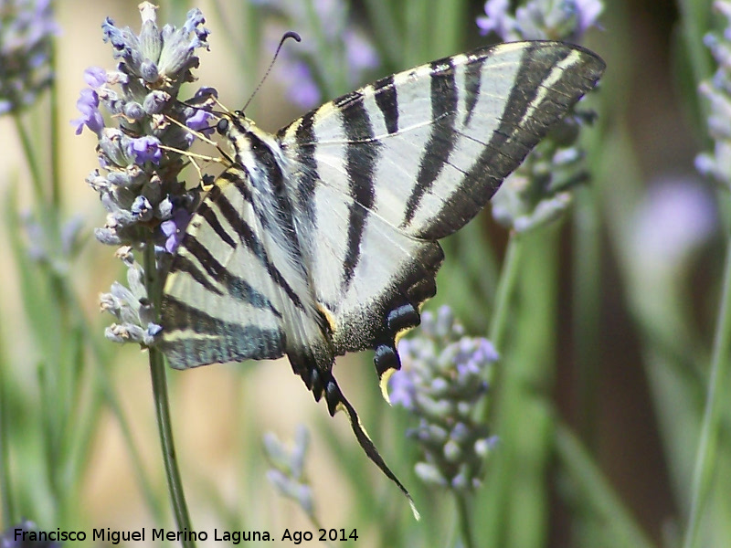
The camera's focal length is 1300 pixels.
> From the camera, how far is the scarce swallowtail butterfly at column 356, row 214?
16.1 centimeters
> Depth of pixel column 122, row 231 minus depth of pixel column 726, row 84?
-2.9 centimeters
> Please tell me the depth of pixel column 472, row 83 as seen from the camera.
14.8 centimeters
